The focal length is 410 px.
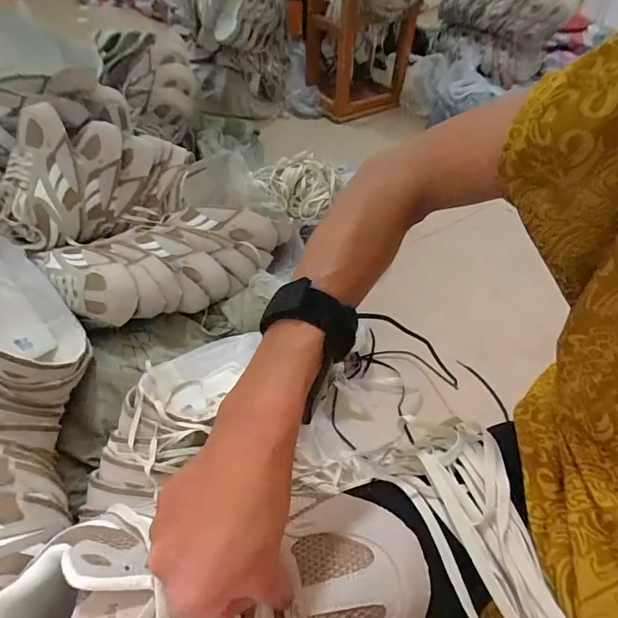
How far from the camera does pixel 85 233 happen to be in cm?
73.1

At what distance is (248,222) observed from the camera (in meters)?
0.75

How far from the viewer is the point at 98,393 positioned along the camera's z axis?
65.6 cm

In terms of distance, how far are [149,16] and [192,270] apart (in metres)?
2.06

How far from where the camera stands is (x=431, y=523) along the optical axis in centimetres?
29.0

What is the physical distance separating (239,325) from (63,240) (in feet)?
1.15

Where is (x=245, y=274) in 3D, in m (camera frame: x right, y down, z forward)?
(-0.116, -0.062, 0.757)

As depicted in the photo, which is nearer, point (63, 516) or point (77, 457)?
point (63, 516)

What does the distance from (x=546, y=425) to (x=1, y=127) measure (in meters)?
0.94

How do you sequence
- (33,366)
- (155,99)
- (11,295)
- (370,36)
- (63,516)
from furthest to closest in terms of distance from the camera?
(370,36)
(155,99)
(11,295)
(33,366)
(63,516)

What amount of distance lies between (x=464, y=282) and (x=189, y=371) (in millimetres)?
519

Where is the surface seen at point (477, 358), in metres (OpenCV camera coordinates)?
(0.334, 0.099, 0.825)

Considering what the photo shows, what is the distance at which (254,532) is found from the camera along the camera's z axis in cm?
19.4

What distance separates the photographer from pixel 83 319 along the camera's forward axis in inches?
26.97

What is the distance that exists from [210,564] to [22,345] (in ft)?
1.82

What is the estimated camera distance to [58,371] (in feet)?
1.86

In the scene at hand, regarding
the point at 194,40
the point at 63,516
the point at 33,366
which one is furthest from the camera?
the point at 194,40

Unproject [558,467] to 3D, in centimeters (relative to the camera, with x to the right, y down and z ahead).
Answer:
(17.4, 11.1, 28.9)

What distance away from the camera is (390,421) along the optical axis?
2.388ft

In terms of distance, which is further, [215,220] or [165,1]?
[165,1]

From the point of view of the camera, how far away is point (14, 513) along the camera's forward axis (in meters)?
0.44

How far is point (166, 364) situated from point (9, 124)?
1.748 feet

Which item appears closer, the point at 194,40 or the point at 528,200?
the point at 528,200
